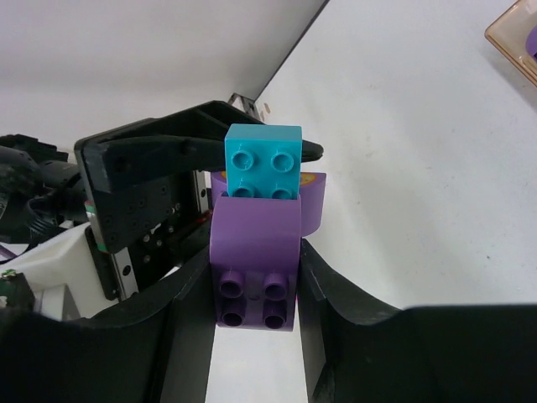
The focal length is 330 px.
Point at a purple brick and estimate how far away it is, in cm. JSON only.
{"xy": [254, 249], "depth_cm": 11.7}
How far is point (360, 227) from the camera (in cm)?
42.9
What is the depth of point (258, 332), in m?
0.568
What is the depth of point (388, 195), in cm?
40.2
